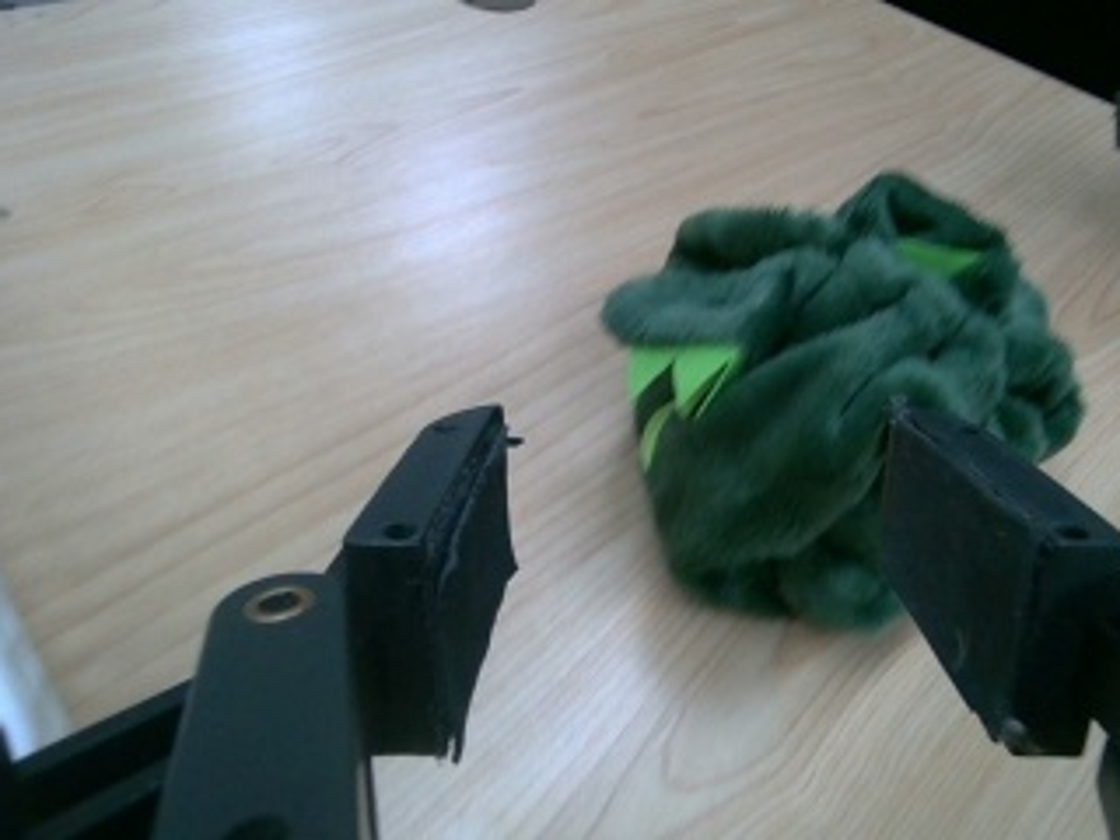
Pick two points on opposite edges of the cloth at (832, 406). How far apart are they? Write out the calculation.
Real span ≈ 11.4 cm
Endpoints: (641, 456), (1065, 347)
Span in pixels = √((1065 − 641)² + (456 − 347)²) = 438 px
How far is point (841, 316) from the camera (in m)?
0.175
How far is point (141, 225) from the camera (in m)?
0.280
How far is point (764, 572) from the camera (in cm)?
19.8
